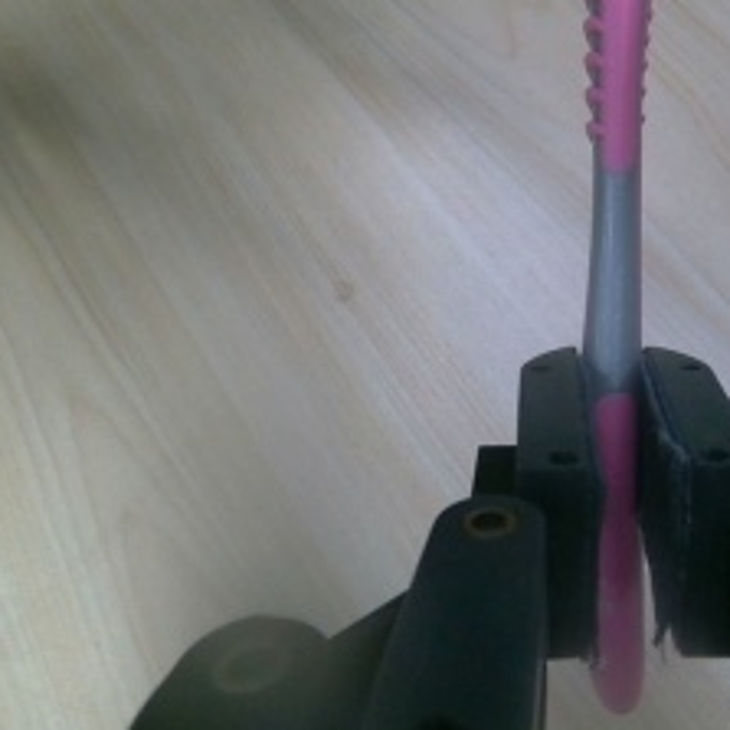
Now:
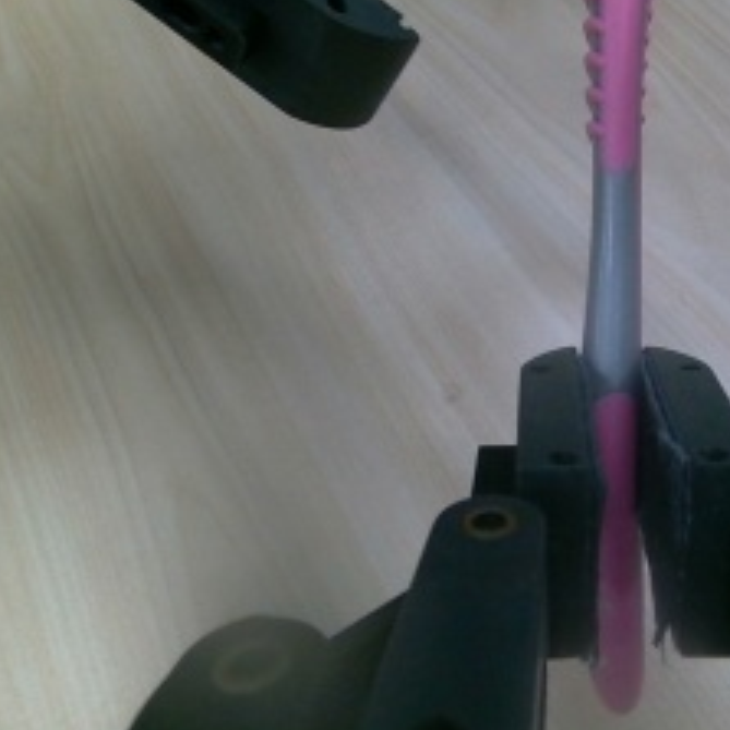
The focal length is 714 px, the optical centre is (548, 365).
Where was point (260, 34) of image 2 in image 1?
moved
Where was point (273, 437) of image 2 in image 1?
[164, 342]
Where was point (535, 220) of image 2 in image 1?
[426, 120]
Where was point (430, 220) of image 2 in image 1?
[321, 124]
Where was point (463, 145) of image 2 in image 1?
[354, 48]
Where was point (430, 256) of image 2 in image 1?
[321, 159]
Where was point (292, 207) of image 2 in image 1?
[180, 115]
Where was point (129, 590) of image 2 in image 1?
[21, 497]
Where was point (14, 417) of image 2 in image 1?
out of view
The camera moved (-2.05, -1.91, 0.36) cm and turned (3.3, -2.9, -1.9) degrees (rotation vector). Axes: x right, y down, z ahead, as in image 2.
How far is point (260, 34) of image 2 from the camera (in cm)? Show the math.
Match in image 1: it moved, so can't triangulate
Estimated depth ≈ 10.5 cm
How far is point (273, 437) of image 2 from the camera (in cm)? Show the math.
Match in image 1: (164, 342)
Lens distortion: small
With the camera's turn undone = (164, 342) rotated by (-3.3, 2.9, 1.9) degrees = (210, 371)
Shift in y = 371 - 437 = -66 px
Pixels from centre = 371 - 365 = 6 px
Depth = (focal length * move down - pixels from centre * move ahead) / shift = (714 * (-1.91) - 6 * 0.36) / (-66) = (-1363.74 - 2.16) / (-66) = -1365.9 / (-66) = 20.7 cm
